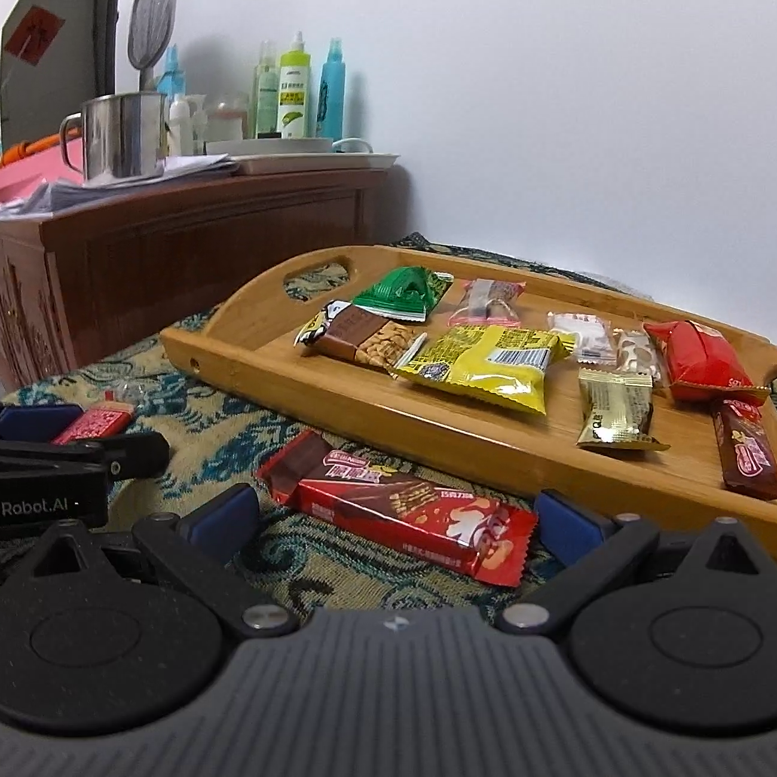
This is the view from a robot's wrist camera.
**Question:** Which is nearer to the camera, would you say: the wooden tray or the red chocolate bar at (474, 535)?
a) the red chocolate bar b) the wooden tray
**Answer:** a) the red chocolate bar

**Question:** With the gripper opened to 1.3 cm, will the red chocolate bar at (474, 535) fit between the fingers?
a) No b) Yes
**Answer:** a) No

